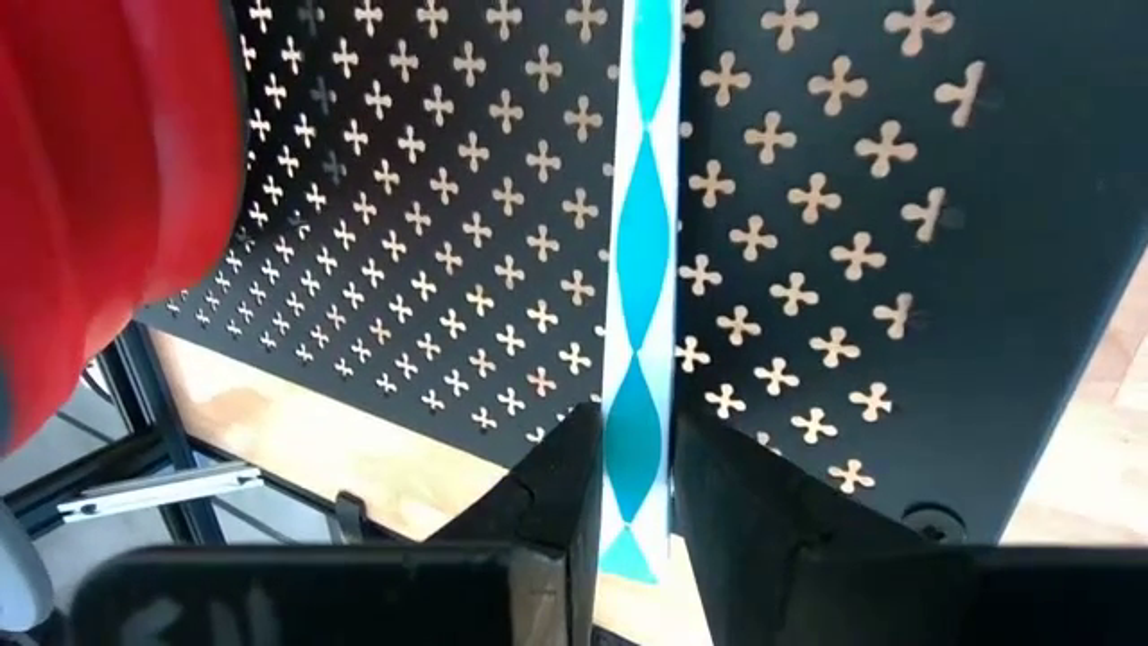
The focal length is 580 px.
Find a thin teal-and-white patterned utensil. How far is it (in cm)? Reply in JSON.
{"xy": [641, 214], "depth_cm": 9.1}
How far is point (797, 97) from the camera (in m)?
0.080
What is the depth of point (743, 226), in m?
0.092
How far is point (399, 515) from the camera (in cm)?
43.6
